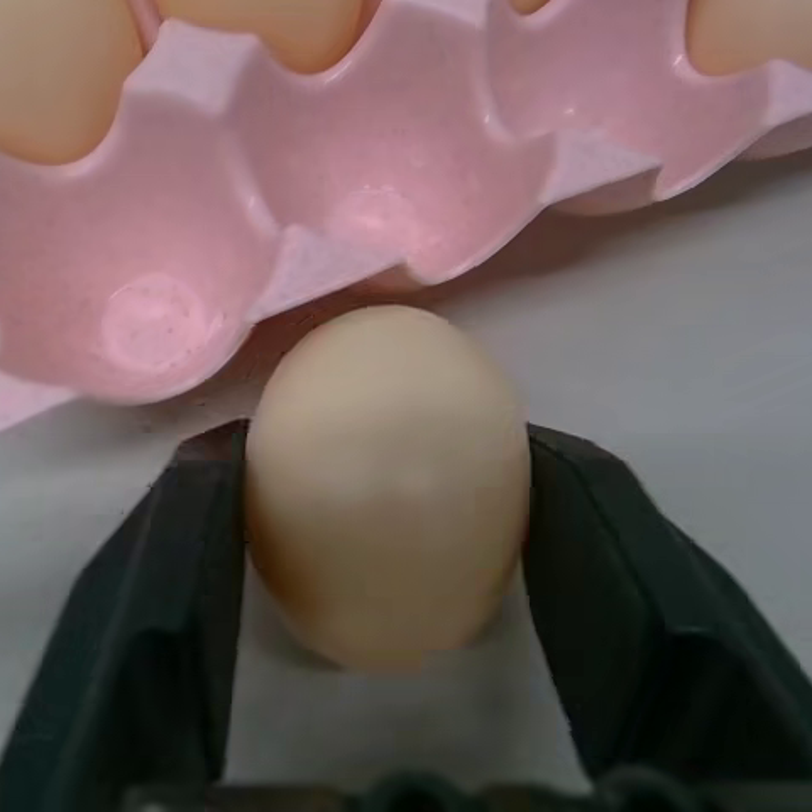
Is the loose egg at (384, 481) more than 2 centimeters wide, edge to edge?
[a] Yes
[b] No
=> [a] Yes
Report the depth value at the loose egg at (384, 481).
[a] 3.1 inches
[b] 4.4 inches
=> [a] 3.1 inches
